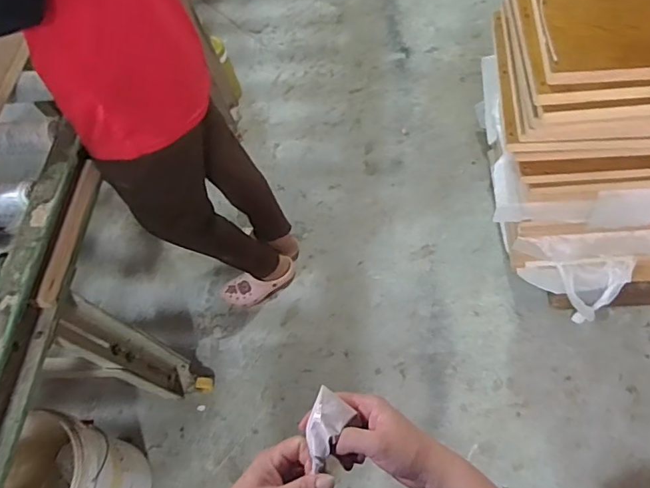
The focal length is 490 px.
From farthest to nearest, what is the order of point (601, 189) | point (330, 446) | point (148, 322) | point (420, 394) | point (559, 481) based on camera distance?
1. point (148, 322)
2. point (420, 394)
3. point (559, 481)
4. point (601, 189)
5. point (330, 446)

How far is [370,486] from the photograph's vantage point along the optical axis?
1254 millimetres

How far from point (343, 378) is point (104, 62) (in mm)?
981

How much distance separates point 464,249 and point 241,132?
0.99 meters

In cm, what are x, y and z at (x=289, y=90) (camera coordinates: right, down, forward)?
(-13.2, -63.2, 210.2)

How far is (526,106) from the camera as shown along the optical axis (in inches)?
35.58

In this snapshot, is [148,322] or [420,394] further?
[148,322]

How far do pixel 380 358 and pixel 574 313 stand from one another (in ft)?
1.98

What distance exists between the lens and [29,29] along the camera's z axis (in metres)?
0.81

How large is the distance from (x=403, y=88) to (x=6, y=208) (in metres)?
1.48

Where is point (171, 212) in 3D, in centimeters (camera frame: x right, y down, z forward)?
(-34.8, -6.9, 119.9)

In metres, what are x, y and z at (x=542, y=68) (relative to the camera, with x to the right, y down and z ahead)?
(0.385, -0.308, 0.835)

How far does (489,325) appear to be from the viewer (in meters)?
1.45

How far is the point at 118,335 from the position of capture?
1139mm

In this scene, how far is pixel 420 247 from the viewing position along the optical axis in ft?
5.44

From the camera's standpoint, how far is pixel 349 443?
1.386 ft

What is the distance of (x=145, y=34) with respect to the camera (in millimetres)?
890

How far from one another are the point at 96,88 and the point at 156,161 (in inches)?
8.06

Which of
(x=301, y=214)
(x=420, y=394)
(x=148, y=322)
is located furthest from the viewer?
(x=301, y=214)

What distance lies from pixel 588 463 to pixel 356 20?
78.79 inches

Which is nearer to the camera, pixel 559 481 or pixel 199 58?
pixel 199 58

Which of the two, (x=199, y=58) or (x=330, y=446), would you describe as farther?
(x=199, y=58)

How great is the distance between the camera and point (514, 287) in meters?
1.50
